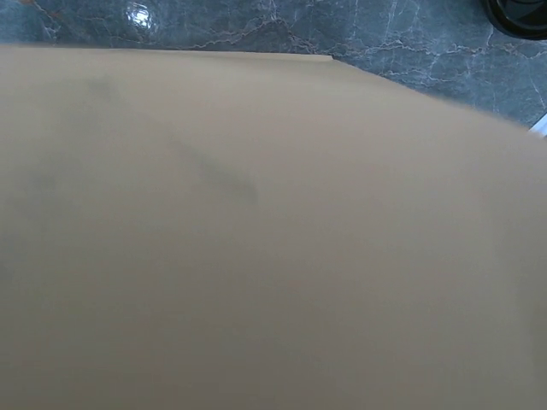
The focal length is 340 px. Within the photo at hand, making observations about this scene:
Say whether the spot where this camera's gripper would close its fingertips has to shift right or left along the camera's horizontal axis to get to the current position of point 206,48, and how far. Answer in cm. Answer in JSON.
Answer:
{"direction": "left", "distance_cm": 4.2}

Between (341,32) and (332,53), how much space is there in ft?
0.04

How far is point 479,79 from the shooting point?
23.6 centimetres

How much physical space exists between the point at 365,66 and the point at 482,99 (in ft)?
0.31

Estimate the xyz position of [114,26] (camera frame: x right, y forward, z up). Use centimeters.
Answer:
(-10.1, 21.3, 11.5)

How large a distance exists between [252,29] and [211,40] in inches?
1.10

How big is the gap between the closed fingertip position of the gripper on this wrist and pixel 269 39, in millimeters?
149

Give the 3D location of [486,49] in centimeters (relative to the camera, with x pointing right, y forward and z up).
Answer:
(14.7, 22.7, 10.8)

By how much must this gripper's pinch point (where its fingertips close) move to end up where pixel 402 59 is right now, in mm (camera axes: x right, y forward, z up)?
(92, 79, 122)

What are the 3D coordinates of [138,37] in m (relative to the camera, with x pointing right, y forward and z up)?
(-0.087, 0.217, 0.110)

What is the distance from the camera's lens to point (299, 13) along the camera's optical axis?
21.3 centimetres

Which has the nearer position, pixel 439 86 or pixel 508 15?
pixel 508 15

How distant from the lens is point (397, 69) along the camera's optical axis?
0.759ft

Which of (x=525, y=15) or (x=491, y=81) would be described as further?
(x=491, y=81)

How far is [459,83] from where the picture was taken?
23.7 cm

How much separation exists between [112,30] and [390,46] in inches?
7.23

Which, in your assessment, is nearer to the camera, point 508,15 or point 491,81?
point 508,15

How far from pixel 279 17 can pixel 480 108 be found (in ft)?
0.53

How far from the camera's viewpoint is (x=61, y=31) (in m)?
0.21

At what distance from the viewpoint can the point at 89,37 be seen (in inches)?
8.48

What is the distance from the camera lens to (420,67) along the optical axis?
9.09 inches

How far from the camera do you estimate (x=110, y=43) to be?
218 millimetres

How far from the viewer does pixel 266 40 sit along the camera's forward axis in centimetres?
22.0

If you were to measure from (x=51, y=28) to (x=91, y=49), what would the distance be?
26mm
